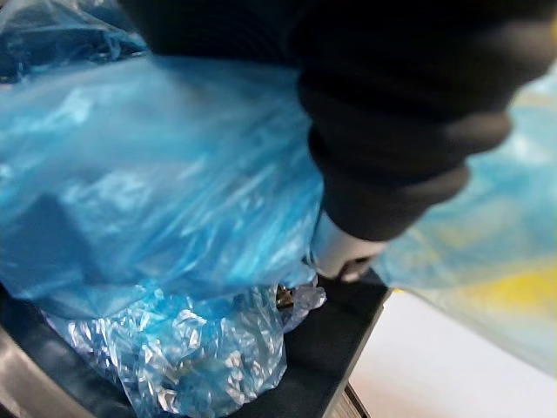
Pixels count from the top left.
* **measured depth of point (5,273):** 5.6in
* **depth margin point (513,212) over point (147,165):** 1.7in
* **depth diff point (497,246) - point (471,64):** 3.2in
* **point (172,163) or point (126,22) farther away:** point (126,22)
